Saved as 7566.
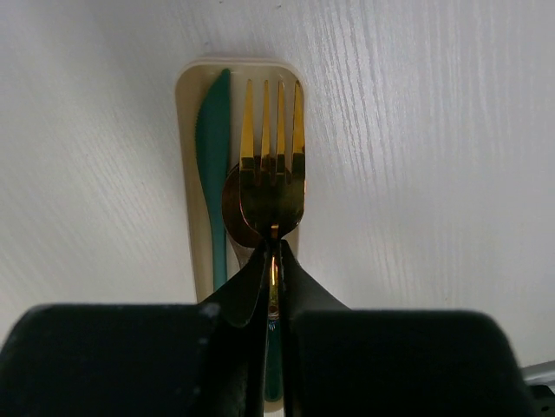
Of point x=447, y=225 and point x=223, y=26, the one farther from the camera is point x=447, y=225.
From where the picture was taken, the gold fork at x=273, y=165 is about 6 in away.
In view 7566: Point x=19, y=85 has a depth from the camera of 5 in.
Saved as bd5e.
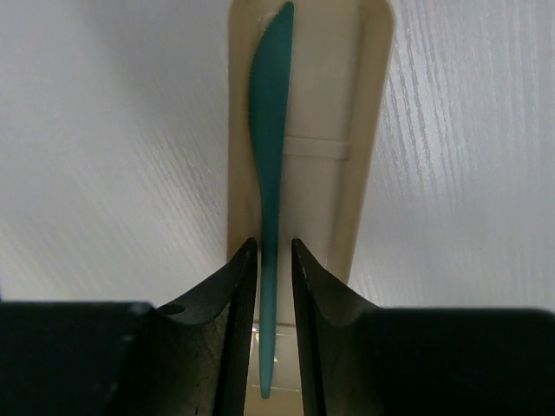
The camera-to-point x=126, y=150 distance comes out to 6 in.
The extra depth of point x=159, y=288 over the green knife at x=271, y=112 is 2 in.
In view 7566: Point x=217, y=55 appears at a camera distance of 5 in.
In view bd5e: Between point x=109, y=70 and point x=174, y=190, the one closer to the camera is point x=109, y=70.
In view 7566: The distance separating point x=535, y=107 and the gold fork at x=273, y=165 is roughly 5 in.
